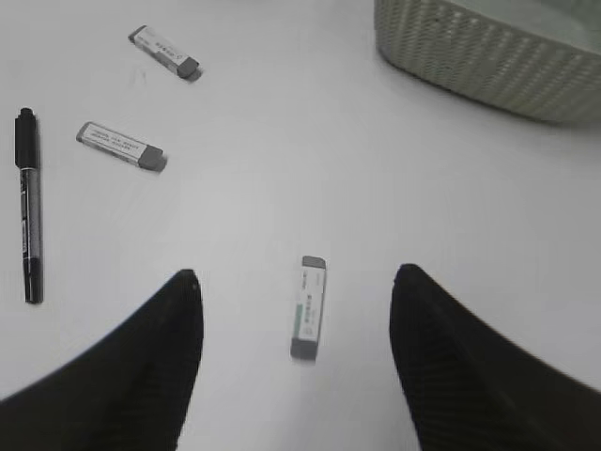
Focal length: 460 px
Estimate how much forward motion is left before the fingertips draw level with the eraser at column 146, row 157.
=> 20.3 centimetres
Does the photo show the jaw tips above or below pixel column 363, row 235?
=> below
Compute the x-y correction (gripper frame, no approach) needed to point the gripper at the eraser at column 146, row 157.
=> left 9.8 centimetres, down 2.5 centimetres
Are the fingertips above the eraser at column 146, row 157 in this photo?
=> no
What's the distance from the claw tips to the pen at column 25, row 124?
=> 27.9 centimetres
